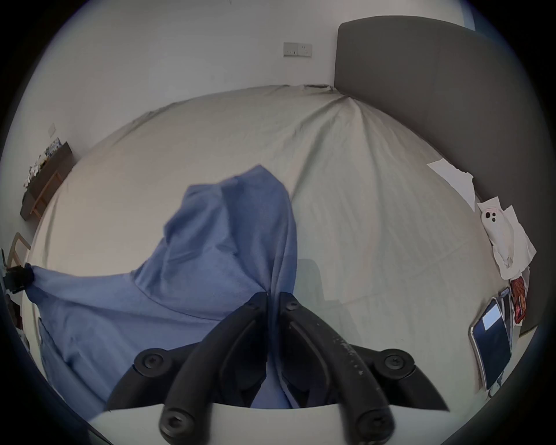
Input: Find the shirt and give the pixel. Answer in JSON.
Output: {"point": [210, 241]}
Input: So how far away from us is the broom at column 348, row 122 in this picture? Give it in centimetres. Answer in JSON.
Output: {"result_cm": null}
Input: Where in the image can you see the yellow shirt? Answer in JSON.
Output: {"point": null}
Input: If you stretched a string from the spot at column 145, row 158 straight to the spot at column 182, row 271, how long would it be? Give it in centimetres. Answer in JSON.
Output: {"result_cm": 35.2}
